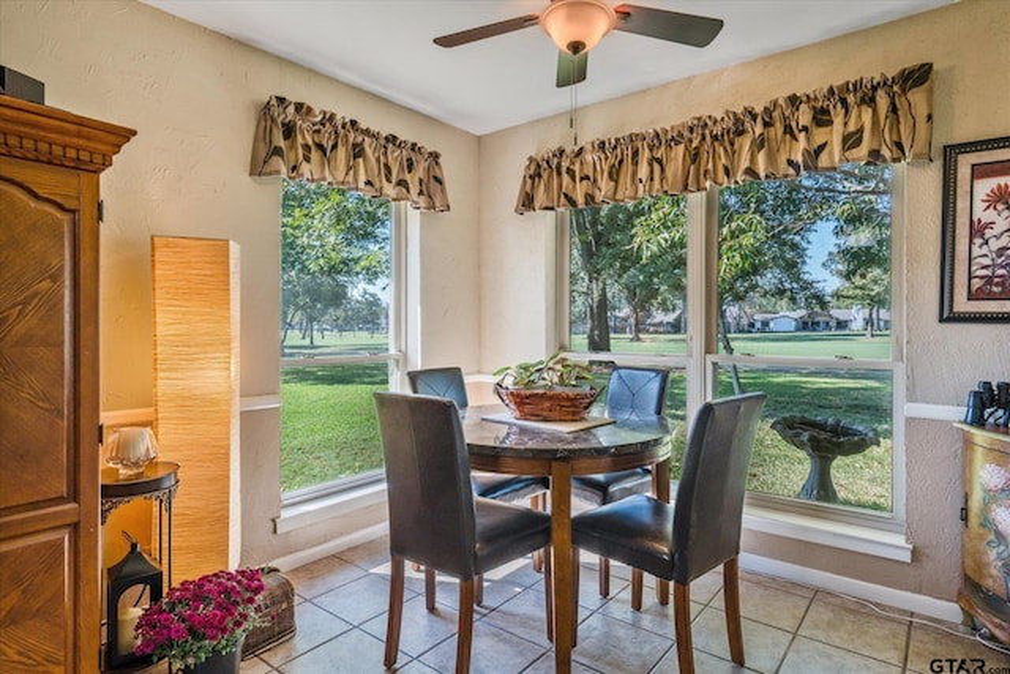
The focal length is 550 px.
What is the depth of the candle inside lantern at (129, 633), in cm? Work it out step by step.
Endpoints: (132, 606), (124, 655)
Actual span: about 17.0 cm
Apparent span = sqrt((132 - 124)^2 + (655 - 606)^2) = 50 px
Depth = focal length * actual span / apparent span = 550 * 17.0 / 50 = 187.0 cm
